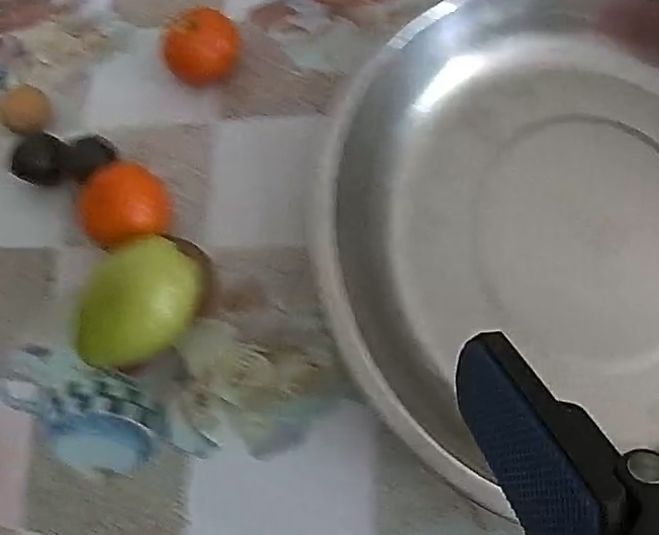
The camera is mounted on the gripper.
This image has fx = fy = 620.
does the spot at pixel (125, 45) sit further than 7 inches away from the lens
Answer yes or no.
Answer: yes
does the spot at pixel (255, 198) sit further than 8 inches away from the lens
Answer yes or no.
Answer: yes
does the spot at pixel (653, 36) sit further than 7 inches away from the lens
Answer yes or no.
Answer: yes
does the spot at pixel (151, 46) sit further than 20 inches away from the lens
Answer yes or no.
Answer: no
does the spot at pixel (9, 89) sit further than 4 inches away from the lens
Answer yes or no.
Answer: yes
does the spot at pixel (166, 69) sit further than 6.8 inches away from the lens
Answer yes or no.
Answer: yes
